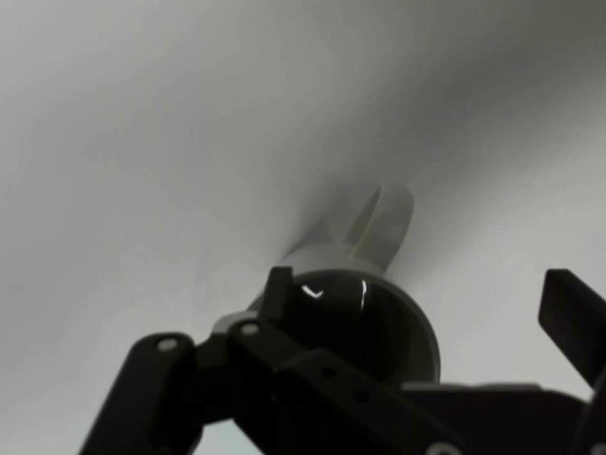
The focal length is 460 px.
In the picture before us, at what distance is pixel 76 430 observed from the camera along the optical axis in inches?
12.24

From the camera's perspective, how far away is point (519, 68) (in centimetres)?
27.6

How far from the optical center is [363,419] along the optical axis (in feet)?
0.256

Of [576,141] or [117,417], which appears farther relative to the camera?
[576,141]

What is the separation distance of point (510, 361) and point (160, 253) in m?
0.237

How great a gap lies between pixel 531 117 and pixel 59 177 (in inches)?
11.52

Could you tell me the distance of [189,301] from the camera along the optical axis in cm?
29.9

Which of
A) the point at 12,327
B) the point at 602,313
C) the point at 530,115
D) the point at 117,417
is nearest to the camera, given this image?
the point at 117,417

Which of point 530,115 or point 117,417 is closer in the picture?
point 117,417

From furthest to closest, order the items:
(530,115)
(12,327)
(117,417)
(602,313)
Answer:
(12,327)
(530,115)
(602,313)
(117,417)

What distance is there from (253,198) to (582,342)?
0.665 ft

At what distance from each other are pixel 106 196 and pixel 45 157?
0.139 feet

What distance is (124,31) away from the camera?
28.1 centimetres

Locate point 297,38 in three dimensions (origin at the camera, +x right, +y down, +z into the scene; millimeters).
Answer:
(-3, -113, 279)

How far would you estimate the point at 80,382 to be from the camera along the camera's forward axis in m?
0.307

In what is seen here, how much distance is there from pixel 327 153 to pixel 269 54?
0.068 meters

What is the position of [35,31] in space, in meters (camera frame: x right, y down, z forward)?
(-0.156, -0.115, 0.283)

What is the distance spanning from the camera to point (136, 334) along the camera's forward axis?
0.302 m

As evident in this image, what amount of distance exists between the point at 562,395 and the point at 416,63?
23.1cm

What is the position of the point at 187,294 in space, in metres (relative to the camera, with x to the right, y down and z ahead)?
(-0.073, 0.042, 0.298)

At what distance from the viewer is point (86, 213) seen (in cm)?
29.4

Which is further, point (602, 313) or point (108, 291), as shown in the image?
point (108, 291)

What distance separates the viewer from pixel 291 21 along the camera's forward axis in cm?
27.8
